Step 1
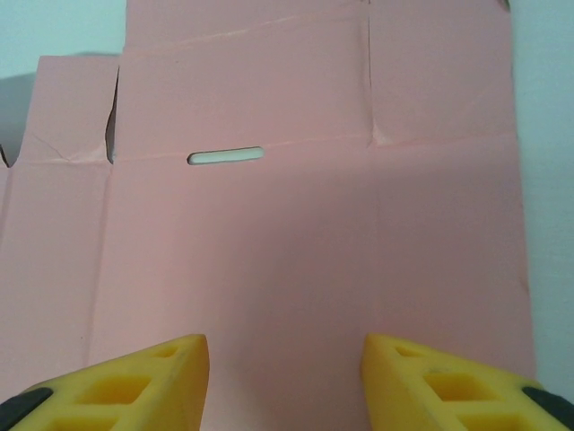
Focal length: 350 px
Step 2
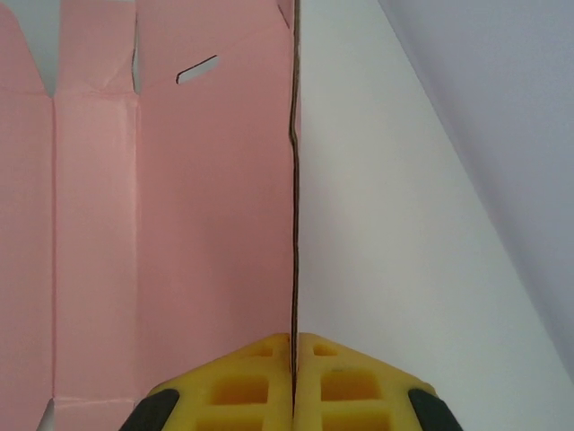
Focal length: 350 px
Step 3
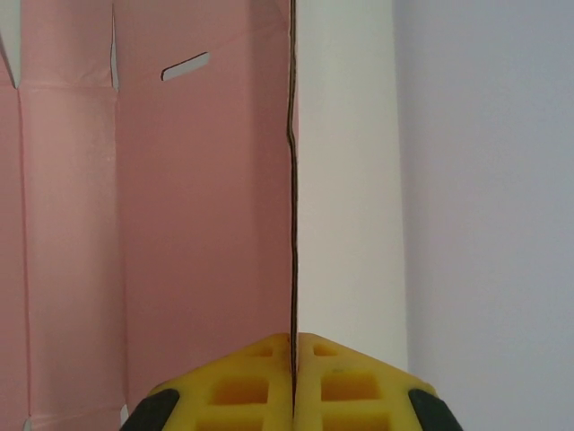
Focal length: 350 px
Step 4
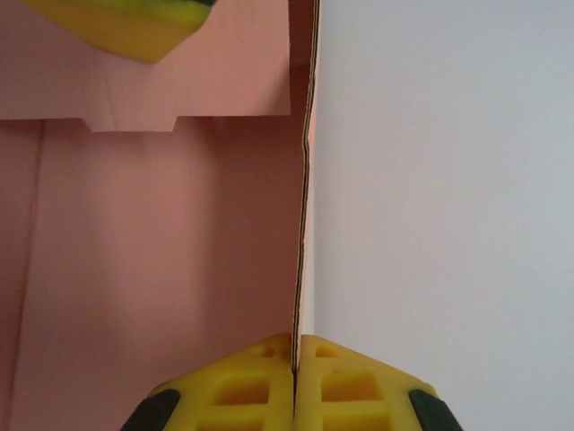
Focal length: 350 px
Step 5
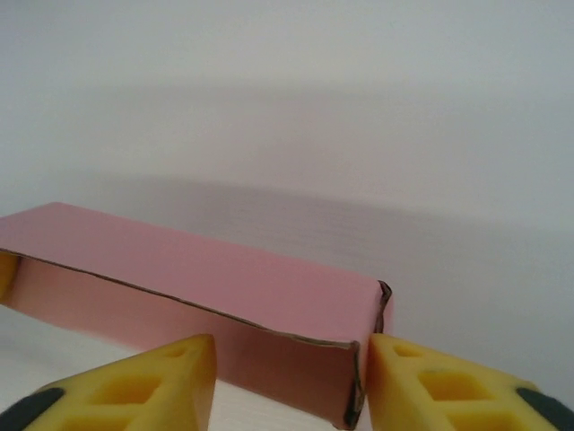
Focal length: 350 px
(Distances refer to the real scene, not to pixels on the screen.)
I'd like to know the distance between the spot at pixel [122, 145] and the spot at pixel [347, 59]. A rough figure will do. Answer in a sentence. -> The direct distance between the spot at pixel [122, 145] and the spot at pixel [347, 59] works out to 205 mm.
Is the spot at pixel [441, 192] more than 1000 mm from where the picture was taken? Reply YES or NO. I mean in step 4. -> NO
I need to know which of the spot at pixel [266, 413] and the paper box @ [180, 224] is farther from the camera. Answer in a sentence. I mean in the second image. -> Of the two, the spot at pixel [266, 413] and the paper box @ [180, 224], the farther is the paper box @ [180, 224].
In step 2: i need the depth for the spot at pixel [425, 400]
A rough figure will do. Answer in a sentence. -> From where the picture was taken, the spot at pixel [425, 400] is about 61 mm away.
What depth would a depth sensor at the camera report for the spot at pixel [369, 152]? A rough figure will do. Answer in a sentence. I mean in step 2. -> From where the picture was taken, the spot at pixel [369, 152] is about 363 mm away.
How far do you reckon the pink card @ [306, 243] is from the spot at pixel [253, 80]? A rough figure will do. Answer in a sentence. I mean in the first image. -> The segment joining the pink card @ [306, 243] and the spot at pixel [253, 80] has a length of 60 mm.
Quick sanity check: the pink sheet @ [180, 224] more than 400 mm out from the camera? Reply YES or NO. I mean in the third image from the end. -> NO
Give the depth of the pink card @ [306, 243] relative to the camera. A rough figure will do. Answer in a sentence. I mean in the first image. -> Measured from the camera, the pink card @ [306, 243] is 102 mm away.
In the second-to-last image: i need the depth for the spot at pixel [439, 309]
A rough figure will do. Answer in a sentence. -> Along the camera's viewing axis, the spot at pixel [439, 309] is 548 mm out.
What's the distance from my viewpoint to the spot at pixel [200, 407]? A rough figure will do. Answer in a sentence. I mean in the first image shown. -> The distance from the camera to the spot at pixel [200, 407] is 85 mm.
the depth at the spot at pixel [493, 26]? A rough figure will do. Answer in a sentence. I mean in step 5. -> The spot at pixel [493, 26] is at a depth of 264 mm.
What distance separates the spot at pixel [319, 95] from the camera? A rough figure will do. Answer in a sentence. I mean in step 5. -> Measured from the camera, the spot at pixel [319, 95] is 275 mm away.
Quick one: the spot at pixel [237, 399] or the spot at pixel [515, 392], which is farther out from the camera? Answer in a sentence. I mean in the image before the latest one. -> Depth comparison of the spot at pixel [515, 392] and the spot at pixel [237, 399]: the farther is the spot at pixel [515, 392].
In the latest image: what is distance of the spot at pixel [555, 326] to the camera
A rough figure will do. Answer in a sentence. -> The spot at pixel [555, 326] has a depth from the camera of 170 mm.
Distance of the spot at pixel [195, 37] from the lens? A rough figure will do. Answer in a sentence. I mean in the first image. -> From where the picture was taken, the spot at pixel [195, 37] is about 136 mm away.
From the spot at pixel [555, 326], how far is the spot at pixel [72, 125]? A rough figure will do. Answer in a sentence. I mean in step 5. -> The 3D distance between the spot at pixel [555, 326] and the spot at pixel [72, 125] comes to 404 mm.
